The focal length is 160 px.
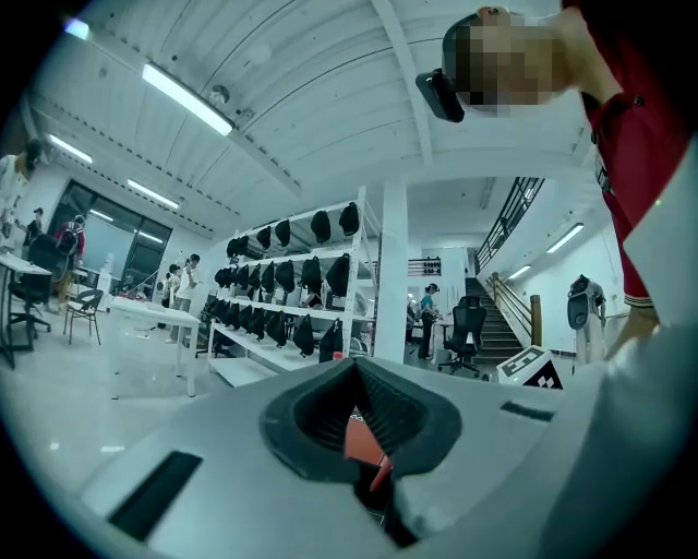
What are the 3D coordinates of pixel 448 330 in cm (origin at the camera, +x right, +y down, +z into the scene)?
(167.3, 88.5, 247.9)

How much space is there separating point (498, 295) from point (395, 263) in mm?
4646

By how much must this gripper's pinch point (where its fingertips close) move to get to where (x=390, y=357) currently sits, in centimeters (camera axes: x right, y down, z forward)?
(34.3, 62.7, 119.7)

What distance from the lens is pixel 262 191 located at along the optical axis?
8.442 feet

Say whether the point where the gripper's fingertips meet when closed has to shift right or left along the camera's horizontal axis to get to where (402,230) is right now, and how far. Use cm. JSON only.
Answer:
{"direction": "right", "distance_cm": 52.4}

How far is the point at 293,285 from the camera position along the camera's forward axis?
50.03 inches

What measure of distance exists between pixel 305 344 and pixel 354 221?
0.895 m

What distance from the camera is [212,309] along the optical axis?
1714mm

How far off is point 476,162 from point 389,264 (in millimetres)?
1653

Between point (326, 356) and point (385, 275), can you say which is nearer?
point (326, 356)

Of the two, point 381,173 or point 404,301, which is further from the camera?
point 381,173

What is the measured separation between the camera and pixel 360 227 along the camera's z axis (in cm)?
112.7

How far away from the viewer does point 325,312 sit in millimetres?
1048

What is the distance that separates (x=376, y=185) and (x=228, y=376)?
320.5 cm

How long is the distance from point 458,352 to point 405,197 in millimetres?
2196

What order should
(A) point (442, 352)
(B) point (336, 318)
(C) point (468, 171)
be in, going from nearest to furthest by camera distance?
(B) point (336, 318), (C) point (468, 171), (A) point (442, 352)

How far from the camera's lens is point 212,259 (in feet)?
13.288

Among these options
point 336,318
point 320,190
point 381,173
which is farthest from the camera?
point 320,190

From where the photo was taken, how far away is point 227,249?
194.6 centimetres

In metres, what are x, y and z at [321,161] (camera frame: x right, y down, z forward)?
(-0.391, -1.595, 1.952)

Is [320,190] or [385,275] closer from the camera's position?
[385,275]

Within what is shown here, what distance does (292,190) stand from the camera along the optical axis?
7.697 feet

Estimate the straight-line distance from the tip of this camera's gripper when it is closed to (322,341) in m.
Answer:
0.890

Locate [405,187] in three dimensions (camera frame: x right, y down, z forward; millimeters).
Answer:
(657, -1082, 1763)

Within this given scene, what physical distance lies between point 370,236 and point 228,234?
4502mm

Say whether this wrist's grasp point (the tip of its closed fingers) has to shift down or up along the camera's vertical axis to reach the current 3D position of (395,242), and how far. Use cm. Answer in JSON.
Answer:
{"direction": "up", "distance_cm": 39.4}

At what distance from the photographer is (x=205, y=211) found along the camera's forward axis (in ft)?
9.921
